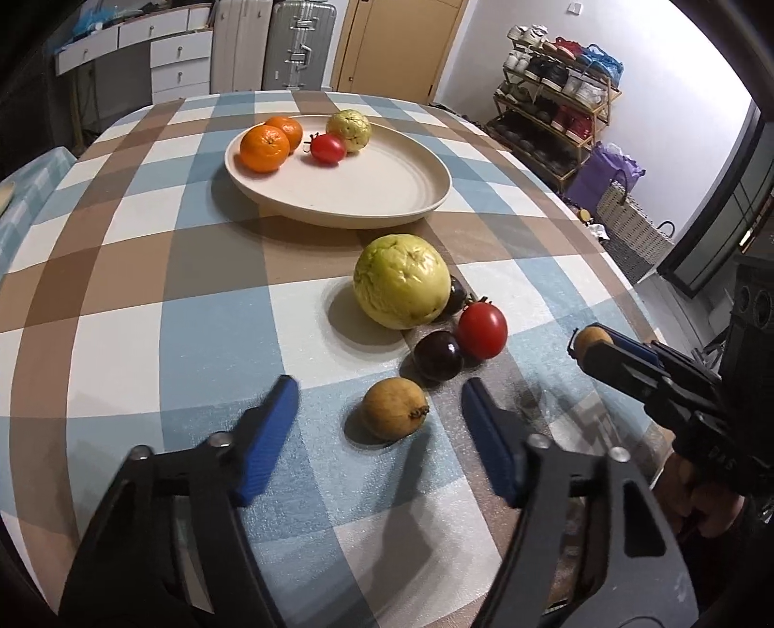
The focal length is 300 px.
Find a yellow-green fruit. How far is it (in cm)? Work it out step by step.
Pixel: (401, 280)
Edge pixels: (387, 235), (415, 326)
Span in the image = √((415 − 387)² + (326 − 235)²) = 95 px
Physical span ≈ 4.5 cm
Distance from the camera = focal length × physical span ÷ span in the image = 300 × 4.5 ÷ 95 = 14.2 cm
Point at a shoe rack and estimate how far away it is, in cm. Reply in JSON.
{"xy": [600, 114], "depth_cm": 100.5}
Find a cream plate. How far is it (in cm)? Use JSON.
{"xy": [393, 181], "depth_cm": 25.9}
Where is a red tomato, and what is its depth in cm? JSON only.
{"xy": [482, 328], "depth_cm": 14.6}
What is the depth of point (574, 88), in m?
0.977
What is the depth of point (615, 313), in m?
0.242
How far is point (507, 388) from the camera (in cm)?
15.6
